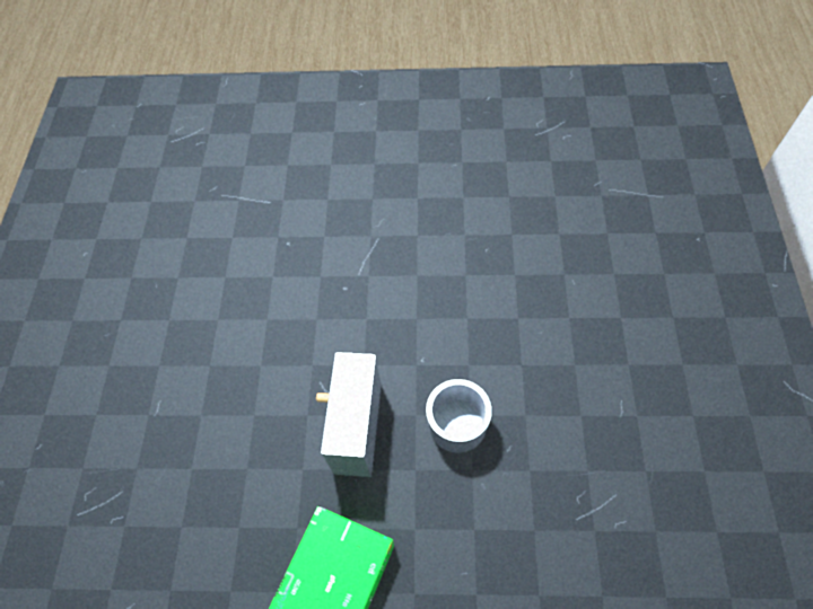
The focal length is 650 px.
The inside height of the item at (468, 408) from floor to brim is 1.3 inches.
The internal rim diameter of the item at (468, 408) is 1.6 inches.
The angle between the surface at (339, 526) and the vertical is 90 degrees.
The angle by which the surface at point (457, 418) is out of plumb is 90 degrees.
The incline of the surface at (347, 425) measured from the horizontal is 0 degrees.
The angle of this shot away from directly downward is 29 degrees.
